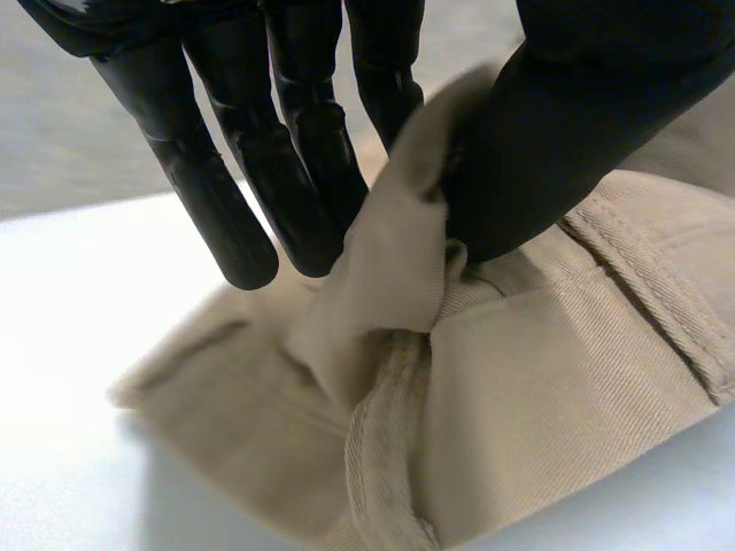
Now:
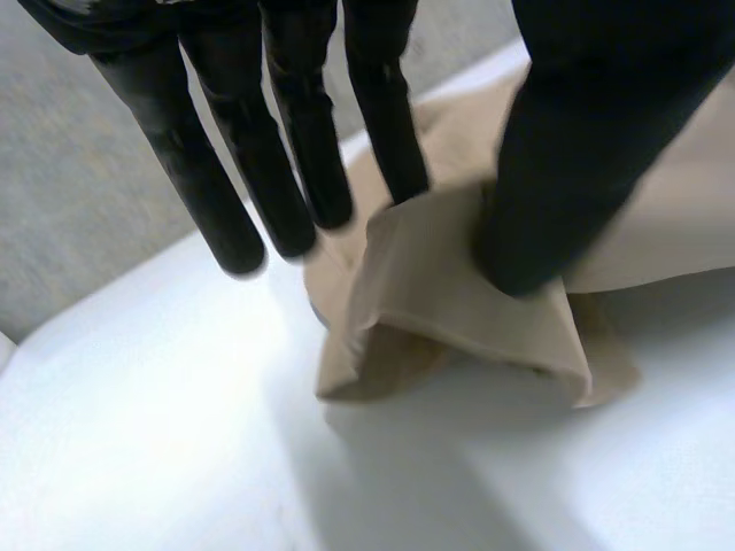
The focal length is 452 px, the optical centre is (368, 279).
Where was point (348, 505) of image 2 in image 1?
out of view
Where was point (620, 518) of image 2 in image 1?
out of view
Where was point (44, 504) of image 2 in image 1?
out of view
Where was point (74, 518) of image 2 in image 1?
out of view
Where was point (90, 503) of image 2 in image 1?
out of view
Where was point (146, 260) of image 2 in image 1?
[30, 215]
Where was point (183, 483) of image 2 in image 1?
out of view
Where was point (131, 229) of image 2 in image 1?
[24, 171]
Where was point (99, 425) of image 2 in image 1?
out of view
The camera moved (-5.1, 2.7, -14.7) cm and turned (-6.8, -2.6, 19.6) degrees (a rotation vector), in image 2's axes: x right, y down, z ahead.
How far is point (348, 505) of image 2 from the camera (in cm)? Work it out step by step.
In image 1: out of view, so can't triangulate
Depth ≈ 22.1 cm
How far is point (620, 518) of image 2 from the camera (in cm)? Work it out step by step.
In image 1: out of view, so can't triangulate
Depth ≈ 17.2 cm
